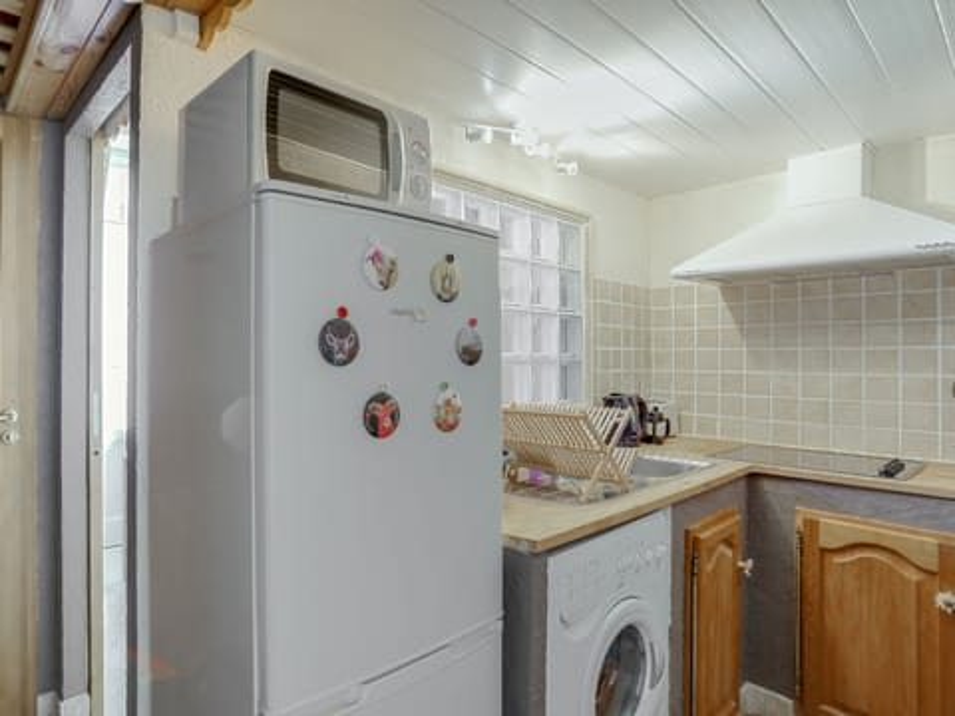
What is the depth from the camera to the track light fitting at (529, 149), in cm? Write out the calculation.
Edge pixels: (464, 127), (579, 166)
Physical size parallel to the image plane ≈ 41.8 cm
Size in pixels = √((579 - 464)² + (166 - 127)²) = 121 px
Focal length ≈ 600 px
Depth = focal length · physical size / size in pixels = 600 · 41.8 / 121 = 207.3 cm
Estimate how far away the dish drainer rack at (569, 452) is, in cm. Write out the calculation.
Edge pixels: (504, 450), (637, 450)
Physical size parallel to the image plane ≈ 36.7 cm
Size in pixels = 637 - 504 = 133 px
Depth = focal length · physical size / size in pixels = 600 · 36.7 / 133 = 165.6 cm
